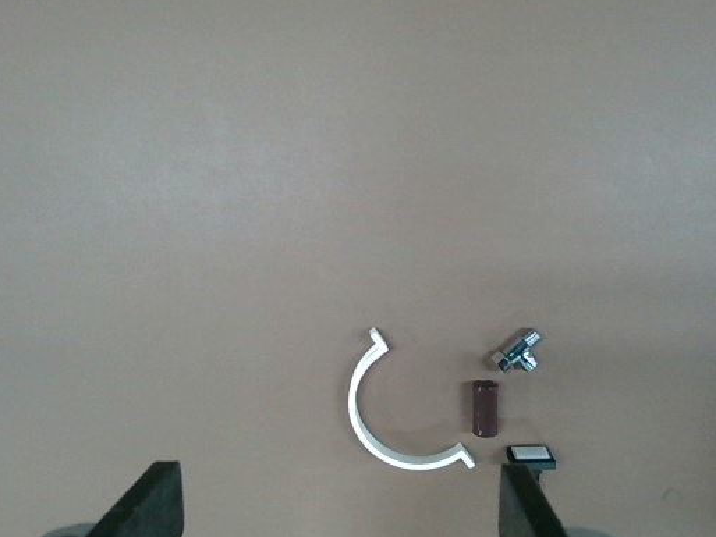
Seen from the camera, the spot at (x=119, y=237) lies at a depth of 63.4 cm.
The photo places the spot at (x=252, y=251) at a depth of 62.9 cm.
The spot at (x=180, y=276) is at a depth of 63.5 cm.
